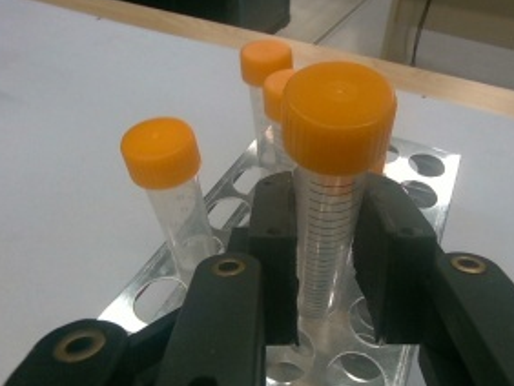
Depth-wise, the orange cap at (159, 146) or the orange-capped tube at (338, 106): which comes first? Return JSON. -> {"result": "orange-capped tube"}
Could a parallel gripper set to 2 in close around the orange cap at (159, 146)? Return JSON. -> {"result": true}
